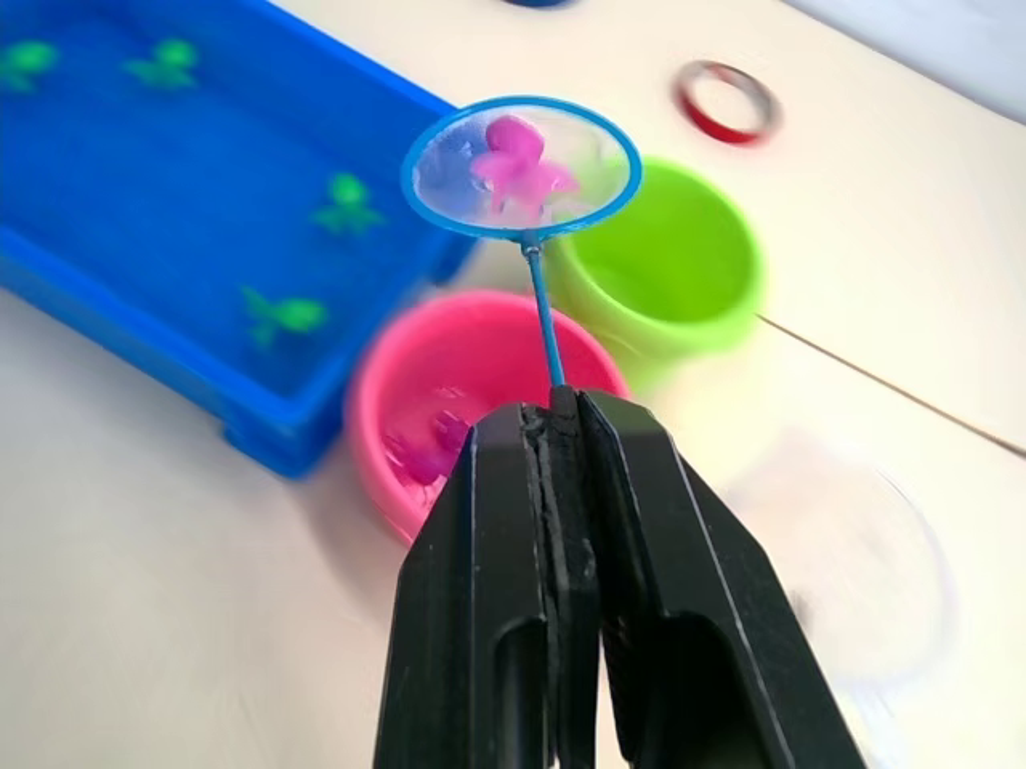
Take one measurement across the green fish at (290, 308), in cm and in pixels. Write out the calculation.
True span ≈ 3.5 cm
Opposite edges: (253, 317), (319, 302)
Span in pixels = sqrt((319 - 253)^2 + (317 - 302)^2) = 68 px
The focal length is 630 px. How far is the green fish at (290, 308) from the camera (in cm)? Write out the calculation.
Distance from the camera = focal length * true span / span in pixels = 630 * 3.5 / 68 = 32.4 cm
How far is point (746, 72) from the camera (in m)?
0.57
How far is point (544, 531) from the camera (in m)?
0.07
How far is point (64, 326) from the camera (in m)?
0.31
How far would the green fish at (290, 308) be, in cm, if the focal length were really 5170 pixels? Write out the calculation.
Distance from the camera = focal length * true span / span in pixels = 5170 * 3.5 / 68 = 266.1 cm
